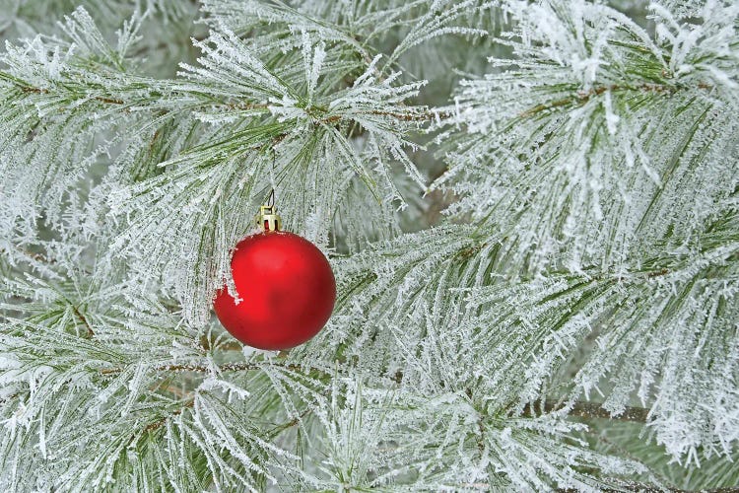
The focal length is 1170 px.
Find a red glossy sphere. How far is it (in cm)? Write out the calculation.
Pixel: (277, 291)
Endpoints: (246, 344), (306, 240)
Span in pixels = √((306 - 246)² + (344 - 240)²) = 120 px
Real span ≈ 6.5 cm
Distance = focal length × real span / span in pixels = 1170 × 6.5 / 120 = 63.4 cm
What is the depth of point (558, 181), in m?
0.539
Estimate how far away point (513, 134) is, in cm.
55.1
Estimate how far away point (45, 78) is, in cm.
68.9
